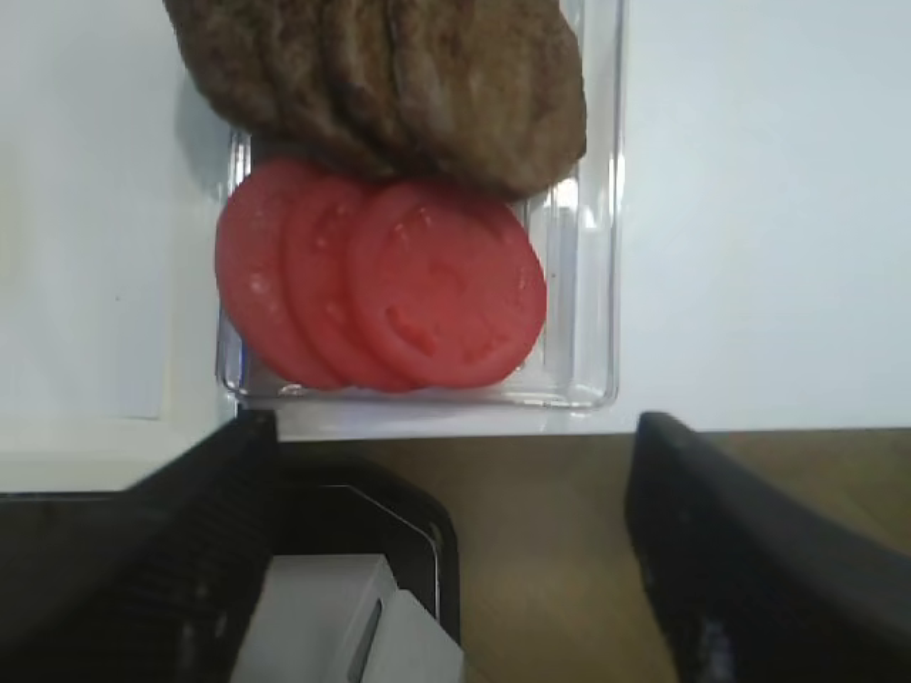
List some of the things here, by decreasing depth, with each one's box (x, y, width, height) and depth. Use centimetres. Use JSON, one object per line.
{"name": "clear plastic tray", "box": [218, 0, 407, 408], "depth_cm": 28.2}
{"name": "red tomato slice", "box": [347, 182, 200, 206], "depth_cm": 24.9}
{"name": "brown meat patty", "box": [387, 0, 199, 198], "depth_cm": 23.9}
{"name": "red tomato slice", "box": [283, 178, 133, 215], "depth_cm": 23.1}
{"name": "brown meat patty", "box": [262, 0, 134, 179], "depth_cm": 22.0}
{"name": "brown meat patty", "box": [322, 0, 111, 172], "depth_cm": 22.0}
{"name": "red tomato slice", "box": [215, 159, 129, 231], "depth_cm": 21.6}
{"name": "brown meat patty", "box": [164, 0, 119, 134], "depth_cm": 21.2}

